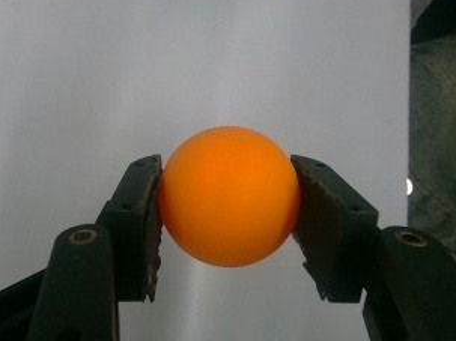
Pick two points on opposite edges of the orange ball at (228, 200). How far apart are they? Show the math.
Physical span ≈ 3.5 cm
Edge pixels: (228, 126), (228, 266)
Apparent span = 266 - 126 = 140 px
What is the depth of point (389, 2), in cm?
20.2
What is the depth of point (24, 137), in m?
0.178
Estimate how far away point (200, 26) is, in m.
0.194
